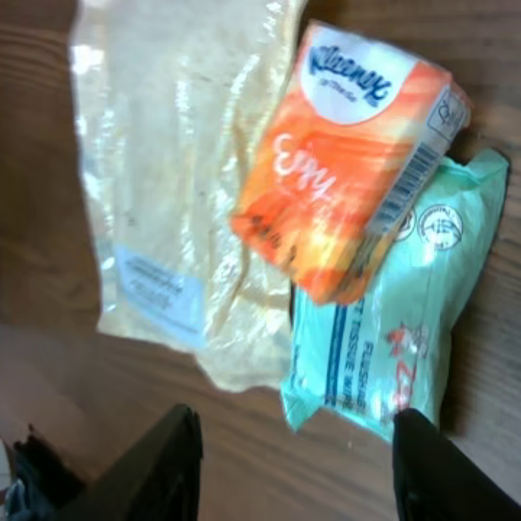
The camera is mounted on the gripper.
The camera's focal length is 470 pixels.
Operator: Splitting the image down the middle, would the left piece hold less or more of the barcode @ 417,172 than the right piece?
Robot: less
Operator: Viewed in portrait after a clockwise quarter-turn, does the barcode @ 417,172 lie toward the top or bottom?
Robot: bottom
